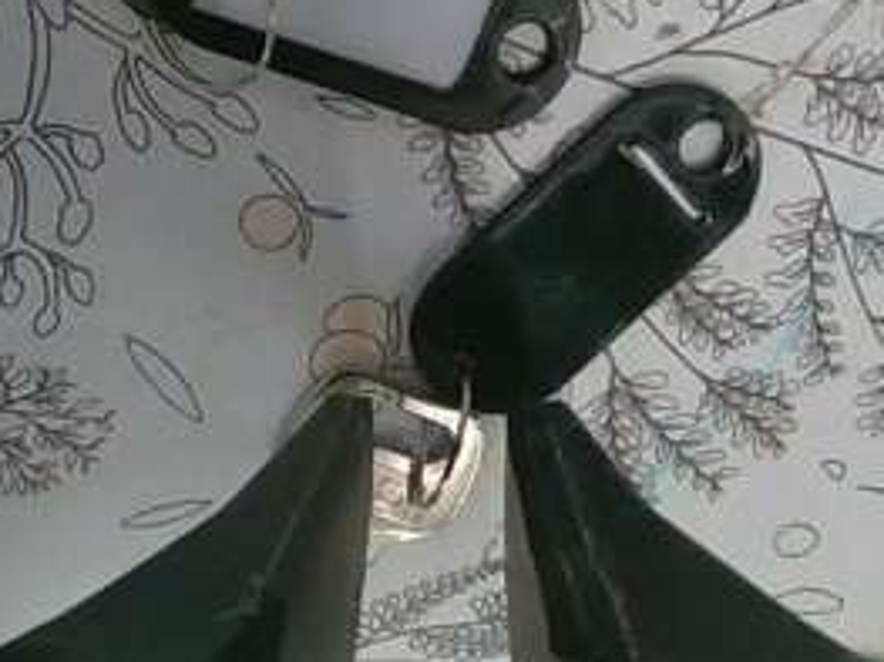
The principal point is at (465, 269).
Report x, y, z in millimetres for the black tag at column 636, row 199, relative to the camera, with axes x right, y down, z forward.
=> (20, -8, 152)
